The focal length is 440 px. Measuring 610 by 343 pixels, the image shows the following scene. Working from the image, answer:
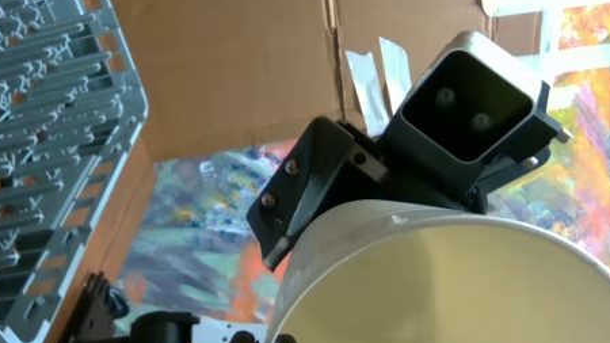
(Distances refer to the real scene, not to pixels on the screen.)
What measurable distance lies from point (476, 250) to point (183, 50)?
0.84 m

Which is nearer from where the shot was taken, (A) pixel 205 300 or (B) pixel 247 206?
(B) pixel 247 206

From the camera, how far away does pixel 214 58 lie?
0.88 metres

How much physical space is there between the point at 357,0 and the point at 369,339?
32.09 inches

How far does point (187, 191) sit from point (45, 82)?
19.57 inches

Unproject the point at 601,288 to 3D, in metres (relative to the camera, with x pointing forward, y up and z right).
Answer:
(0.098, -0.025, 0.063)

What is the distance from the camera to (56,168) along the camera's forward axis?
500mm

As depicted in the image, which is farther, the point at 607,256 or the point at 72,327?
the point at 607,256

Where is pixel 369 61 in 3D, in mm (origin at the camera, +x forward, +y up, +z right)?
(908, 218, 125)

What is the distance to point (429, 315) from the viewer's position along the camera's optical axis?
130 mm

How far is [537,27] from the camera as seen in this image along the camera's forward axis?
90.3 cm

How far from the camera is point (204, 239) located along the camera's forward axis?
3.534 feet

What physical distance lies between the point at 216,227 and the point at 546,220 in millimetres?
807

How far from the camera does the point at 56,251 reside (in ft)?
1.36

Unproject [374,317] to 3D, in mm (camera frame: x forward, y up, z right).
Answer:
(132, -44, 21)

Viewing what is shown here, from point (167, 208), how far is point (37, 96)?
0.55 meters

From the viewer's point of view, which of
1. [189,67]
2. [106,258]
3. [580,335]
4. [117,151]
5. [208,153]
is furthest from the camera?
[208,153]

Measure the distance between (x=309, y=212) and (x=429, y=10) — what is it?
799mm

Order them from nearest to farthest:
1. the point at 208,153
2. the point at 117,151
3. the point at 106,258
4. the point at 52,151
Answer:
the point at 52,151, the point at 117,151, the point at 106,258, the point at 208,153

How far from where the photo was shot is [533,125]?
0.626ft

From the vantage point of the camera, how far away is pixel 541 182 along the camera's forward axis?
1.07 meters

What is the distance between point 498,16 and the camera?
889 mm

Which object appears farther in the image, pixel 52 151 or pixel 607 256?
pixel 607 256
